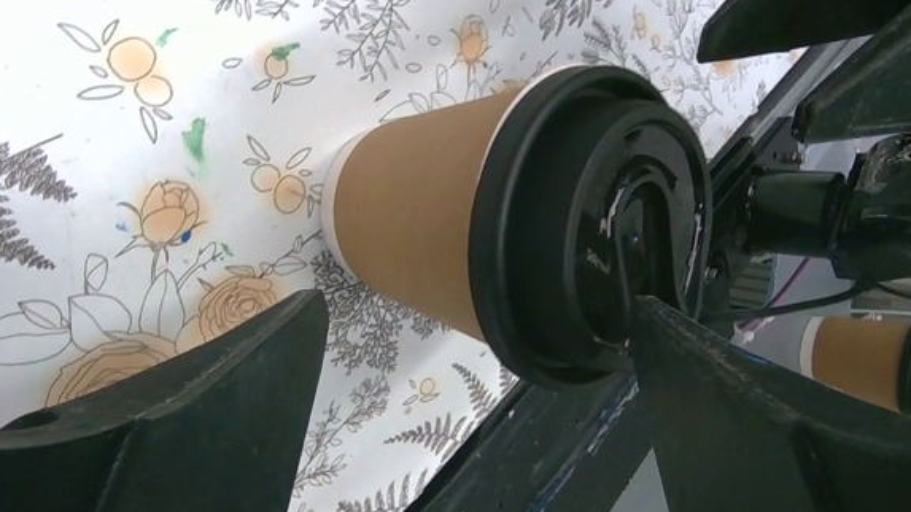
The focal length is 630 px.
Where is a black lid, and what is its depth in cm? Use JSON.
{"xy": [592, 207], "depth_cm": 14.5}
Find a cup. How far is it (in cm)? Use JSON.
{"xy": [511, 212], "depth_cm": 14.3}
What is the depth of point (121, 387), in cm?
8.8
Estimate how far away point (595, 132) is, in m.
0.14
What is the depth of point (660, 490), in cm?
42.0
